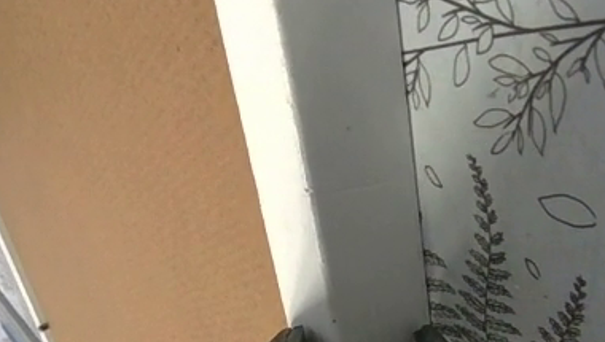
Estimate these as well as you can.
**Question:** Which is closer: pixel (183, 150), pixel (384, 175)?
**Answer:** pixel (384, 175)

**Question:** Work out how far pixel (317, 145) is from the camera's viewpoint. [centimeters] Leave out the unit.
**Answer:** 12.5

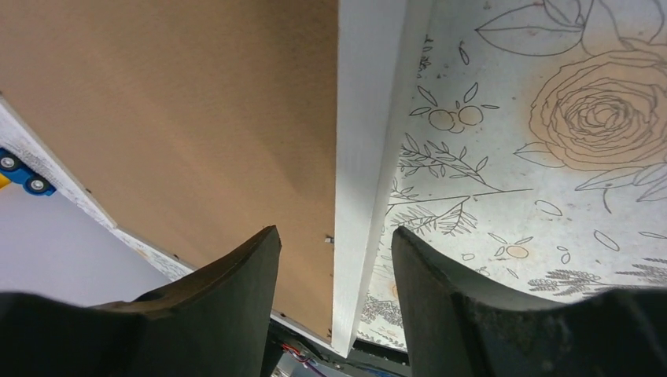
**Question:** Which is closer: pixel (366, 352), pixel (267, 172)?
**Answer:** pixel (267, 172)

**Question:** Work out how far pixel (576, 131) is from the camera's viewpoint. [centimeters] Leave out the unit.
**Answer:** 10.5

